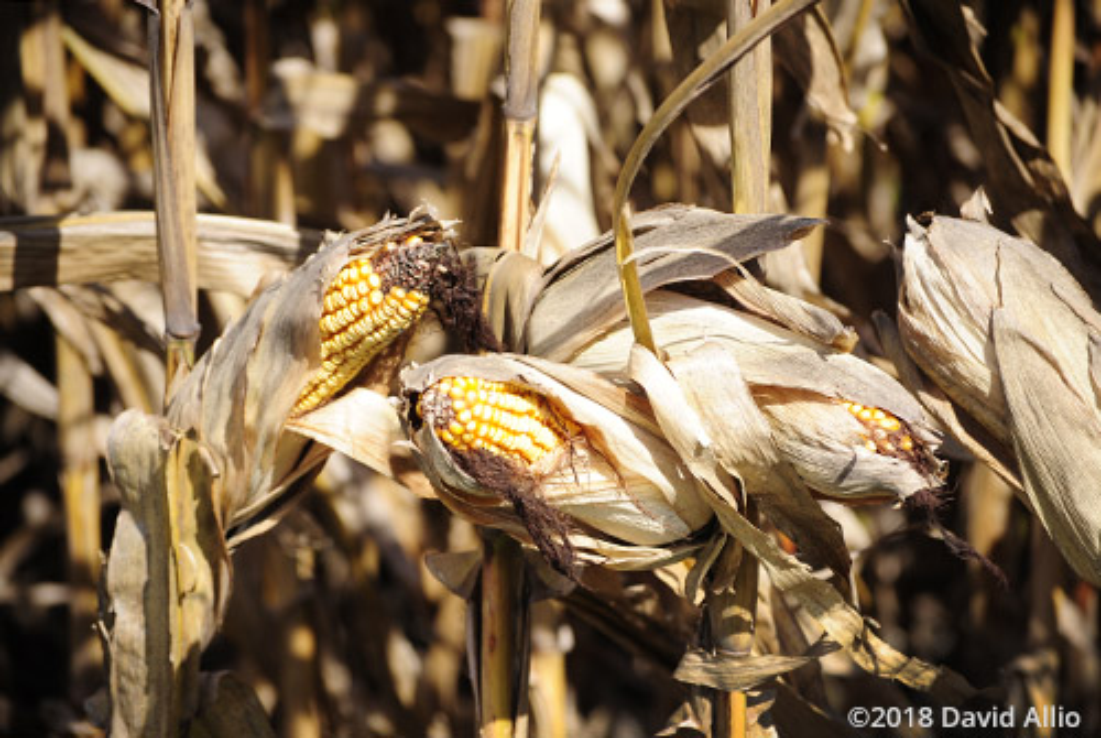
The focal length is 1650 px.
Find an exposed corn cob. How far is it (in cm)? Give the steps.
Pixel: (549, 459)
Edges: (401, 384), (699, 529)
Apparent span = √((699 - 401)² + (529 - 384)²) = 331 px
Real span ≈ 16.8 cm
Distance from the camera = focal length · real span / apparent span = 1650 · 16.8 / 331 = 83.7 cm
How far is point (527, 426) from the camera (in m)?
0.826
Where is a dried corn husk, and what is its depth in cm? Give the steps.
Pixel: (796, 397)
Edges: (619, 327), (936, 472)
Apparent span = √((936 - 619)² + (472 - 327)²) = 349 px
Real span ≈ 17.2 cm
Distance from the camera = focal length · real span / apparent span = 1650 · 17.2 / 349 = 81.3 cm
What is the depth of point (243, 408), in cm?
91.0
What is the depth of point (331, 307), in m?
0.863
